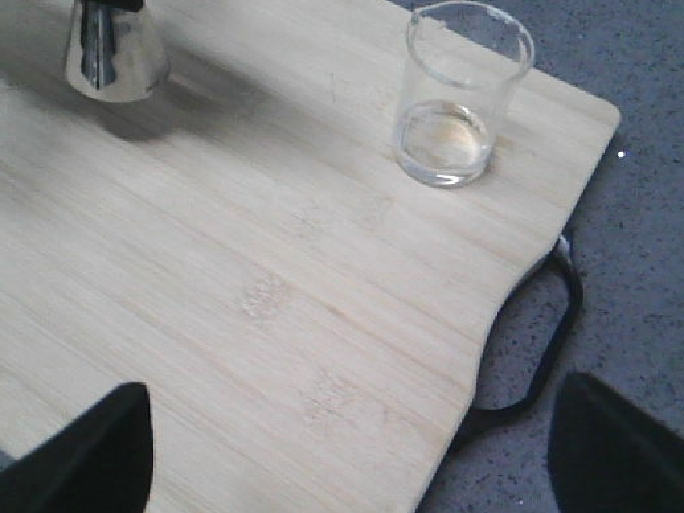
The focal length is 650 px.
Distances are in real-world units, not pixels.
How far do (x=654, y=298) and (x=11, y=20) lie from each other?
322 millimetres

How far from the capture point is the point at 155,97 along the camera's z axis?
0.968 feet

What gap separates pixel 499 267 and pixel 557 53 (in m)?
0.170

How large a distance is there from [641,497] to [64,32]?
315mm

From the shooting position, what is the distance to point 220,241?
0.256 meters

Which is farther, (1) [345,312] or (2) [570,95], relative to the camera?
(2) [570,95]

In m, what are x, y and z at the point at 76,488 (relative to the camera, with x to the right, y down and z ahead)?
(-0.037, 0.032, 0.092)

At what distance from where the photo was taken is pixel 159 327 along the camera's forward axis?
233mm

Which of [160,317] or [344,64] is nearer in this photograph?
[160,317]

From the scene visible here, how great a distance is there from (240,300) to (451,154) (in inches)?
4.17

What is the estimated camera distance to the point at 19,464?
0.293ft

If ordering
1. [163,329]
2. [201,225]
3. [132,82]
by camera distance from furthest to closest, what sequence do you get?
[132,82]
[201,225]
[163,329]

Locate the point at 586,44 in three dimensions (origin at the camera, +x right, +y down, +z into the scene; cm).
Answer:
(14.2, -12.3, 37.2)

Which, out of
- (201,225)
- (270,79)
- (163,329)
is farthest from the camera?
(270,79)

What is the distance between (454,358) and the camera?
236 millimetres

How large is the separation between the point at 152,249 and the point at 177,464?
84mm

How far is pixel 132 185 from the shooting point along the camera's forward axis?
0.267m

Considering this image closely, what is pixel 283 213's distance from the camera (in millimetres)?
266

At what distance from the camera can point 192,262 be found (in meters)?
0.249

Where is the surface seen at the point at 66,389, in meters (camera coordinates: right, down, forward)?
(-0.091, 0.044, 0.219)

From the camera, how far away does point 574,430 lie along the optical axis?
108 mm

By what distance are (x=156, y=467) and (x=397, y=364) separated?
87 mm
